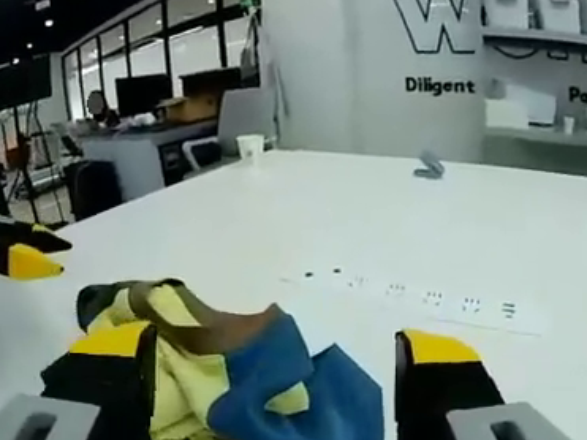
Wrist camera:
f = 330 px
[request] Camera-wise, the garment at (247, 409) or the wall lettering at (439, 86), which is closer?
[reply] The garment
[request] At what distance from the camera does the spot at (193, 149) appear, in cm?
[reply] Approx. 217.6 cm
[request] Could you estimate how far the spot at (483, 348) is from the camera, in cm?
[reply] Approx. 24.9 cm
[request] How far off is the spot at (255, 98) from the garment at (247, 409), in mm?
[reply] Approx. 2306 mm
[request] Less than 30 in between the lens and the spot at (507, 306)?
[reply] Yes
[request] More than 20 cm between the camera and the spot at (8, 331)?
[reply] Yes
